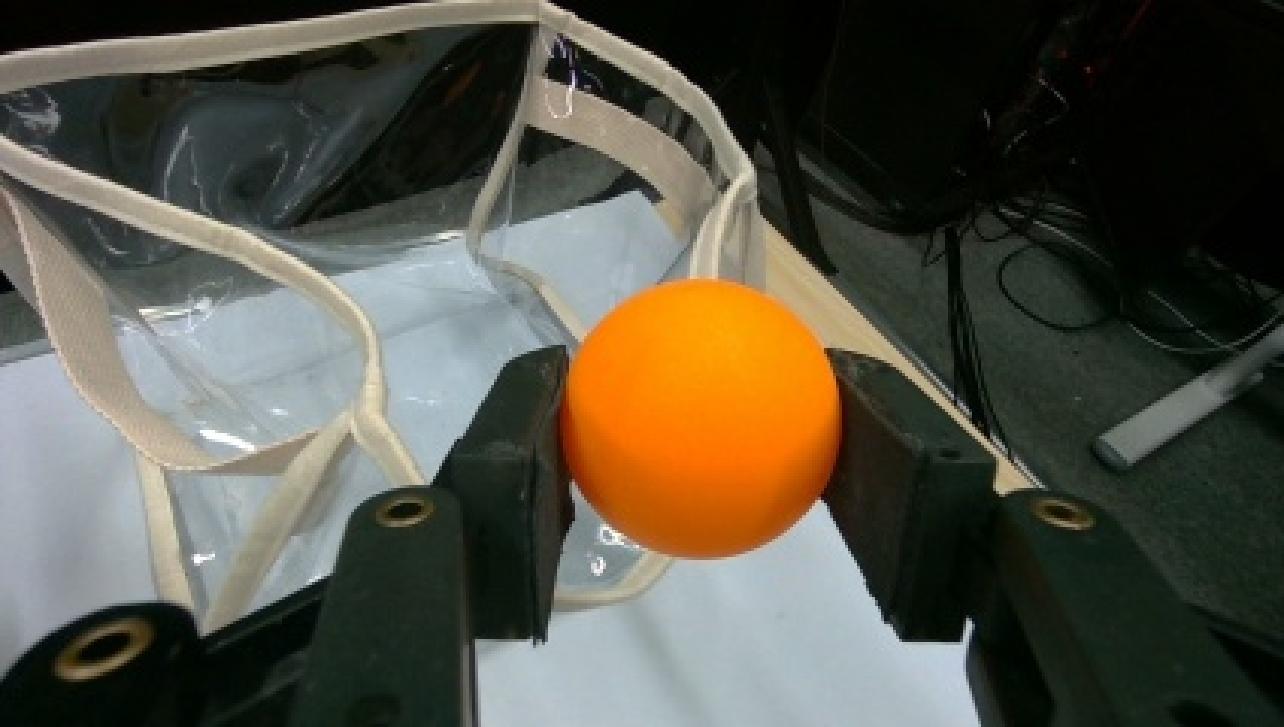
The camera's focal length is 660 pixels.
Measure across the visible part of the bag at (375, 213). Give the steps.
Actual size ≈ 24.9 cm
Edges: (63, 365), (671, 70)
Size in pixels = √((671 − 63)² + (365 − 70)²) = 676 px
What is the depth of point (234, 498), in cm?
33.4
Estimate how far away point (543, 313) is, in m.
0.438
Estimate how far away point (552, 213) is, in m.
0.500
